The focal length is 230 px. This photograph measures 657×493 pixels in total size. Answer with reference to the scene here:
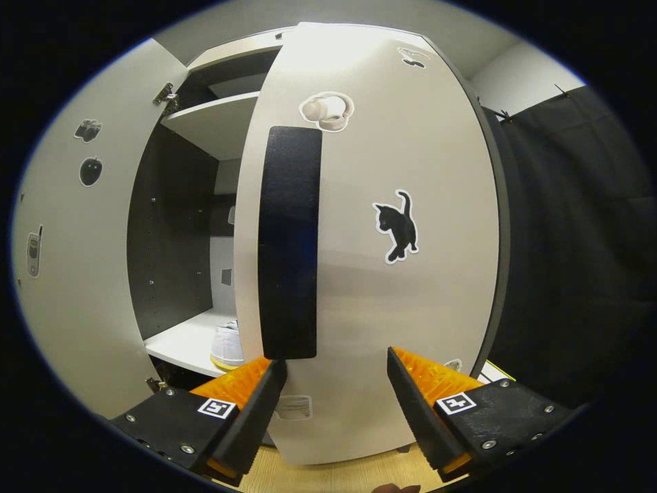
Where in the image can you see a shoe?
(228, 346)

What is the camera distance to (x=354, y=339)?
6.33 inches

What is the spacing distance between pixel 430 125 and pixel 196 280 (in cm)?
58.3

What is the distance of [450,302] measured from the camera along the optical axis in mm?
171

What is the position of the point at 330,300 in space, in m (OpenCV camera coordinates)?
(0.001, 0.046, 0.159)

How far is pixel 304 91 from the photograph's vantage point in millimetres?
154

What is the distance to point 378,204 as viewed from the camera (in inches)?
6.39

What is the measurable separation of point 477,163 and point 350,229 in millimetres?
164

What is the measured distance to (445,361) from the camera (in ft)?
0.566

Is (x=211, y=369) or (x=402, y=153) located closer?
(x=402, y=153)

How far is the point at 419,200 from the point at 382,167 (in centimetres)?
4.3

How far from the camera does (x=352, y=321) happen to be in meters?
0.161

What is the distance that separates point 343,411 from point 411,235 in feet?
0.675

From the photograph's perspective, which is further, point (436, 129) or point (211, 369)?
point (211, 369)

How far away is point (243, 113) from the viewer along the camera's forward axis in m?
0.309

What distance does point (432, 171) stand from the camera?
167 millimetres

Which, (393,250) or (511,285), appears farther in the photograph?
(511,285)

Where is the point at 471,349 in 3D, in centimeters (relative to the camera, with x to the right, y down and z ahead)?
(15.9, 12.9, 17.8)
